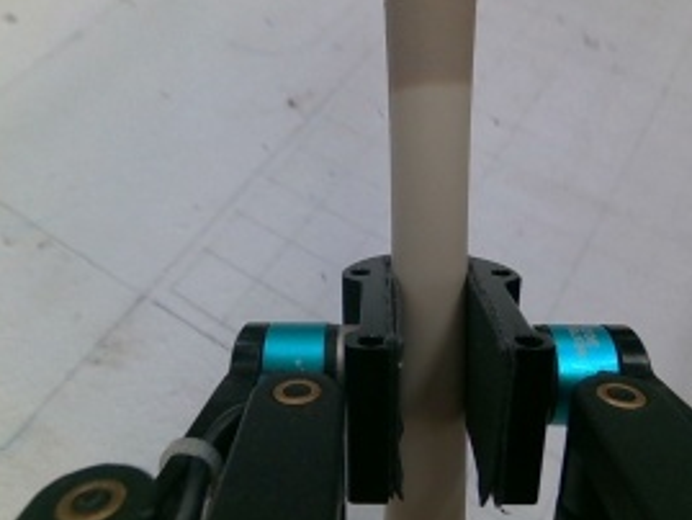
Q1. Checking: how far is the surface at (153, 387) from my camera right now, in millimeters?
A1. 181

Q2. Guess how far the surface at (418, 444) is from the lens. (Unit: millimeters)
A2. 92

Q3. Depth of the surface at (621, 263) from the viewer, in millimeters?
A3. 201

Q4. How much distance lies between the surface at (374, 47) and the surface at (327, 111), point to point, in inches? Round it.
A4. 2

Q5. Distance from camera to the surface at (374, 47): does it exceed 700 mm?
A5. No.

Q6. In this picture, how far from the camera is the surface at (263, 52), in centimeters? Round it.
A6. 26

